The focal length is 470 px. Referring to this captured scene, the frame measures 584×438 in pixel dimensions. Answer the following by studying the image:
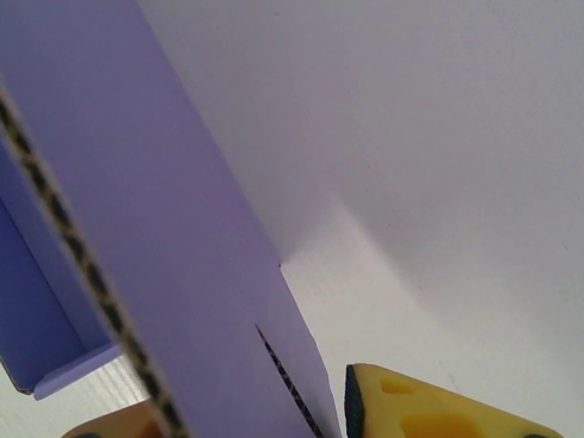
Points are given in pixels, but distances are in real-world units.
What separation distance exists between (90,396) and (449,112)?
21.0 cm

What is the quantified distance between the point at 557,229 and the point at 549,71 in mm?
69

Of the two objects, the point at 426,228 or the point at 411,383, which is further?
the point at 426,228

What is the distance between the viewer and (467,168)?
201 millimetres

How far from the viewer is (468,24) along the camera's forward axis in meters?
0.198

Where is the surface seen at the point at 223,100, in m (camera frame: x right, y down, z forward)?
(-0.030, -0.053, 0.209)

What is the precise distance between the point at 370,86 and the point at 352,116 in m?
0.015

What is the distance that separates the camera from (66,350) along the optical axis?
20.9 centimetres

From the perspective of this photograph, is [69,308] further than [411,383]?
Yes

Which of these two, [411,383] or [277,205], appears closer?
[411,383]

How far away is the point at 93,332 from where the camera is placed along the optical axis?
0.218m

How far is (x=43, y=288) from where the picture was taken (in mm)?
217

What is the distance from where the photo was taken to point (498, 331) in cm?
20.4

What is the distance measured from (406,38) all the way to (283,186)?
0.084 meters

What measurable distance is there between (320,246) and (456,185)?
2.58 inches

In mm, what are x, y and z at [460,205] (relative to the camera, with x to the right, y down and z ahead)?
(74, -6, 202)

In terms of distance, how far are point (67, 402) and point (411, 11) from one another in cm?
23.9

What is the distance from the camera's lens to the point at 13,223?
0.718 feet

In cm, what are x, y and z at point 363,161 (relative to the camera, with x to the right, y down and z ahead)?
(3.2, -2.5, 20.5)

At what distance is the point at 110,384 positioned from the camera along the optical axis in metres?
0.221

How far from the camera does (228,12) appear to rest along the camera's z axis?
0.676ft
